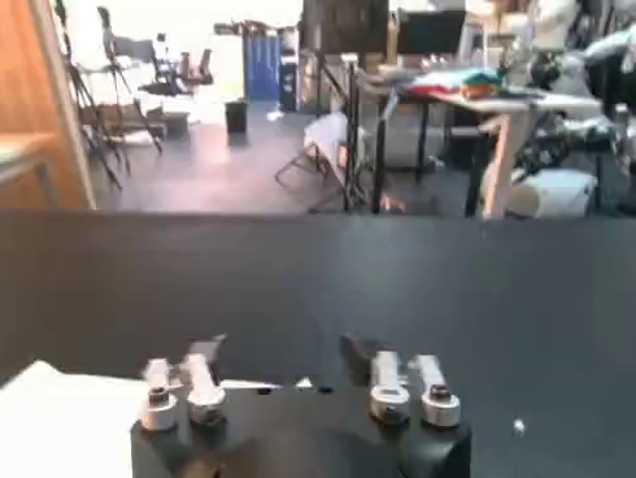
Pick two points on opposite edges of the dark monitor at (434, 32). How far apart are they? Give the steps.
Physical span ≈ 53.7 cm
Edge pixels: (399, 32), (461, 32)
Span in the image = 461 − 399 = 62 px
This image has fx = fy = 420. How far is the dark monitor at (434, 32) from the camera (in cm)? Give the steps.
Distance = focal length × physical span ÷ span in the image = 420 × 53.7 ÷ 62 = 363.8 cm
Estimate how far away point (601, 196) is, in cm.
271.3
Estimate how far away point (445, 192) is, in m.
3.10
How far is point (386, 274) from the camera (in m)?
0.40
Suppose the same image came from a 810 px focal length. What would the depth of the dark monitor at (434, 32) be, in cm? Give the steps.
Distance = focal length × physical span ÷ span in the image = 810 × 53.7 ÷ 62 = 701.6 cm
